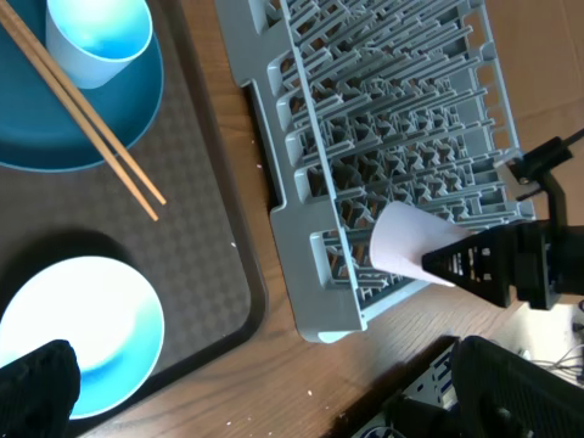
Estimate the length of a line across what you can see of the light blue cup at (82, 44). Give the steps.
Real span ~ 7.8 cm
Endpoints: (46, 44), (149, 44)
Apparent span = 149 - 46 = 103 px
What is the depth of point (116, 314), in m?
0.350
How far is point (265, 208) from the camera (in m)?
0.474
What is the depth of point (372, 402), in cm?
54.4
